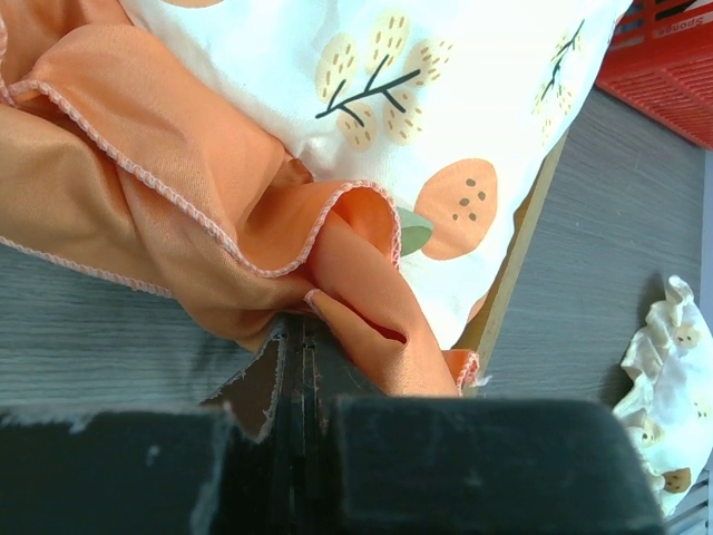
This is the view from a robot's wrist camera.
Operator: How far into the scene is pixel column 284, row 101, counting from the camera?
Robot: Around 12.8 cm.
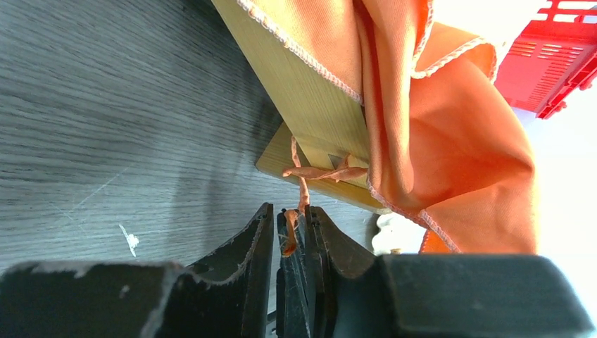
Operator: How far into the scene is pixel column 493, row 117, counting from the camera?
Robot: Around 9.9 cm.
